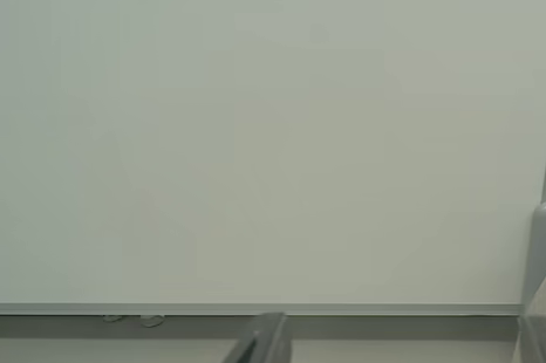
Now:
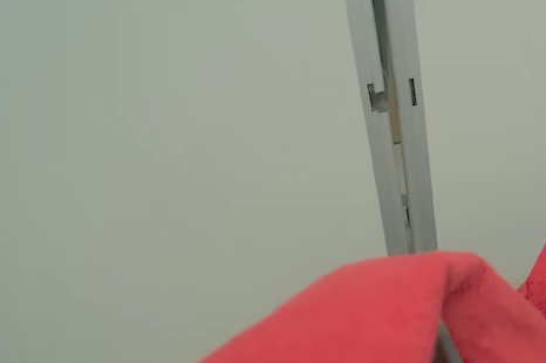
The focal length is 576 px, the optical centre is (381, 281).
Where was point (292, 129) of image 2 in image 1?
[473, 8]
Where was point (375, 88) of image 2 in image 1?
out of view
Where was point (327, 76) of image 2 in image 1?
out of view
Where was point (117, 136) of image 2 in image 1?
out of view
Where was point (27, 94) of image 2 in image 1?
out of view
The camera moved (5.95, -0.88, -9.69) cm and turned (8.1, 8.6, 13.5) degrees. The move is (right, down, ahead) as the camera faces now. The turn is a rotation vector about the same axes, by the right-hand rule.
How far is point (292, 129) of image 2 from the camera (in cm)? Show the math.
In image 1: (473, 8)
Lens distortion: small
Corrected for the turn = (473, 8) rotated by (-8.1, -8.6, -13.5) degrees = (331, 99)
Disparity in x = 331 - 292 = 39 px
Pixels from centre = 331 - 381 = -50 px
Depth = (focal length · move right - pixels from centre · move ahead) / disparity = (576 · 5.95 - (-50) · (-9.69)) / 39 = (3427.2 - 484.5) / 39 = 2942.7 / 39 = 75.5 cm
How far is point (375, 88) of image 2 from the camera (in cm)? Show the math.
In image 1: out of view, so can't triangulate
Estimated depth ≈ 75.2 cm
